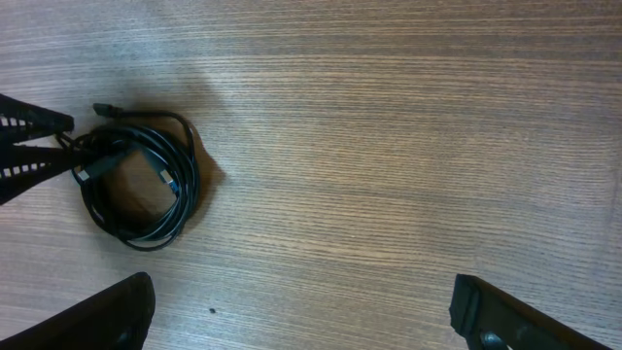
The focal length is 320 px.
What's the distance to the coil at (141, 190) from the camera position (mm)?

268mm

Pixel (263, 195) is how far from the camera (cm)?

24.7cm

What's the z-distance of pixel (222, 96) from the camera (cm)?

24.7cm

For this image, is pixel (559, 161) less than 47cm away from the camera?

Yes

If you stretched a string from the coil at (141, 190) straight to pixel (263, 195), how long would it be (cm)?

11.0cm

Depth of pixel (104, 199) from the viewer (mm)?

270mm

